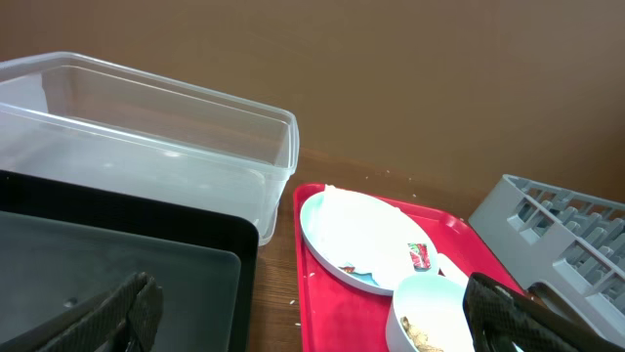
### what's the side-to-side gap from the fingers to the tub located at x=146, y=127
left: 0.239 m

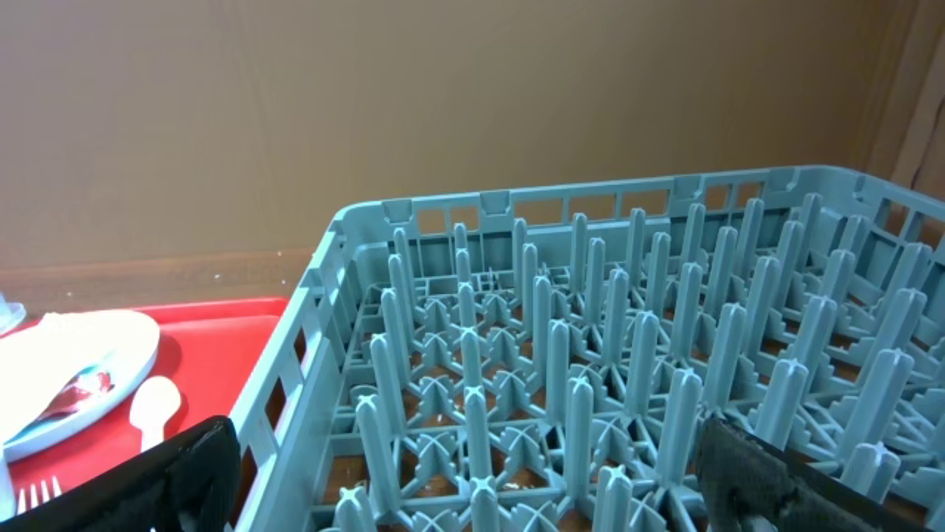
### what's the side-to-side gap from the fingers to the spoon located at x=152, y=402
left: 0.241 m

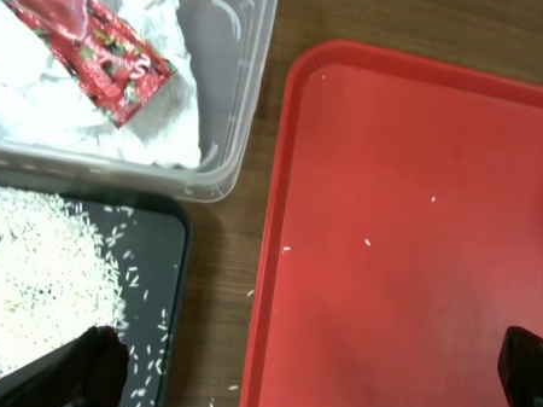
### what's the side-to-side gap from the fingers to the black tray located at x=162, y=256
left: 0.110 m

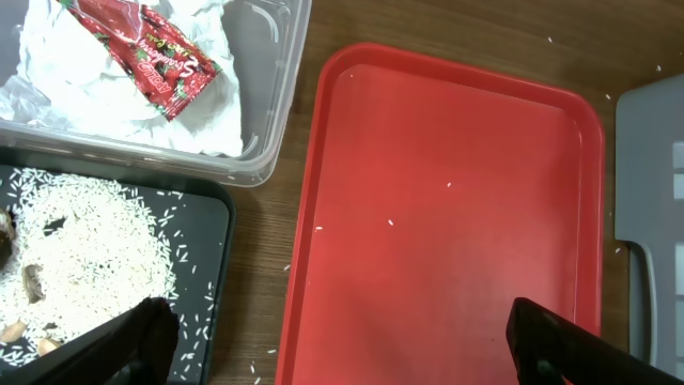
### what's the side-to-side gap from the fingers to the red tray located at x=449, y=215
right: 0.101 m

